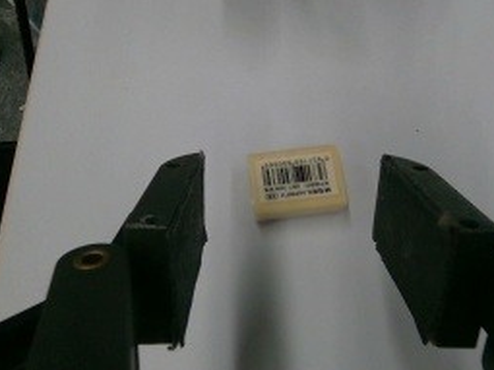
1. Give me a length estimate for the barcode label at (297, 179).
26 mm
